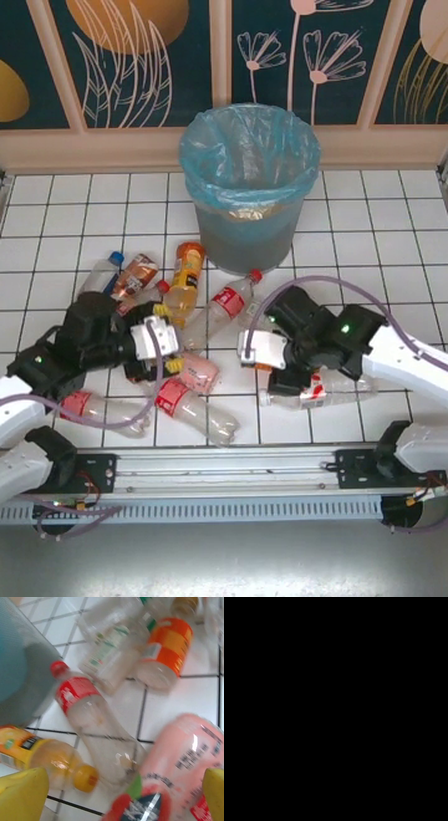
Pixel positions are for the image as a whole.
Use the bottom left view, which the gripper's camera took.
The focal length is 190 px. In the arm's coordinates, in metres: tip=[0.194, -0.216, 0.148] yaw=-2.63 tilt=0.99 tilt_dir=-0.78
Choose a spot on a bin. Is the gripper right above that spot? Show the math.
Bin: pixel (7, 667)
Going straight down, the gripper lands at: (162, 788)
Offset right in the image: about -0.189 m
Offset up in the image: about 0.156 m
Image right, in the arm's axes = (cos(yaw), sin(yaw)) = (cos(-2.63), sin(-2.63)) = (-0.872, -0.490)
Image up, in the arm's axes = (-sin(yaw), cos(yaw)) = (0.490, -0.872)
Move = offset right * image right + offset up * image up = -0.189 * (-0.872, -0.490) + 0.156 * (0.490, -0.872) = (0.241, -0.043) m
New position = tip + move = (0.194, -0.216) + (0.241, -0.043) = (0.435, -0.259) m
Distance to move = sqrt(0.241^2 + (-0.043)^2) = 0.245 m
Lined up (within 0.02 m)? 0.245 >= 0.02, so no
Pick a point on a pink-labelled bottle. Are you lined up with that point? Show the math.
Pink-labelled bottle: pixel (184, 758)
Going straight down, the gripper lands at: (162, 788)
Offset right in the image: about 0.023 m
Offset up in the image: about 0.024 m
Image right, in the arm's axes = (cos(yaw), sin(yaw)) = (cos(-2.63), sin(-2.63)) = (-0.872, -0.490)
Image up, in the arm's axes = (-sin(yaw), cos(yaw)) = (0.490, -0.872)
Move = offset right * image right + offset up * image up = 0.023 * (-0.872, -0.490) + 0.024 * (0.490, -0.872) = (-0.008, -0.032) m
New position = tip + move = (0.194, -0.216) + (-0.008, -0.032) = (0.186, -0.248) m
Distance to move = sqrt((-0.008)^2 + (-0.032)^2) = 0.033 m
Lined up (within 0.02 m)? 0.033 >= 0.02, so no
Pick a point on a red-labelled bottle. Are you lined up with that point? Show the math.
Red-labelled bottle: pixel (87, 714)
Going straight down, the gripper lands at: (162, 788)
Offset right in the image: about -0.097 m
Offset up in the image: about 0.097 m
Image right, in the arm's axes = (cos(yaw), sin(yaw)) = (cos(-2.63), sin(-2.63)) = (-0.872, -0.490)
Image up, in the arm's axes = (-sin(yaw), cos(yaw)) = (0.490, -0.872)
Move = offset right * image right + offset up * image up = -0.097 * (-0.872, -0.490) + 0.097 * (0.490, -0.872) = (0.132, -0.037) m
New position = tip + move = (0.194, -0.216) + (0.132, -0.037) = (0.326, -0.253) m
Distance to move = sqrt(0.132^2 + (-0.037)^2) = 0.137 m
Lined up (within 0.02 m)? 0.137 >= 0.02, so no
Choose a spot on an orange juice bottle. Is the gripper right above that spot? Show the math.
Orange juice bottle: pixel (35, 758)
Going straight down, the gripper lands at: (162, 788)
Offset right in the image: about -0.160 m
Offset up in the image: about 0.040 m
Image right, in the arm's axes = (cos(yaw), sin(yaw)) = (cos(-2.63), sin(-2.63)) = (-0.872, -0.490)
Image up, in the arm's axes = (-sin(yaw), cos(yaw)) = (0.490, -0.872)
Move = offset right * image right + offset up * image up = -0.160 * (-0.872, -0.490) + 0.040 * (0.490, -0.872) = (0.159, 0.044) m
New position = tip + move = (0.194, -0.216) + (0.159, 0.044) = (0.353, -0.172) m
Distance to move = sqrt(0.159^2 + 0.044^2) = 0.165 m
Lined up (within 0.02 m)? 0.165 >= 0.02, so no
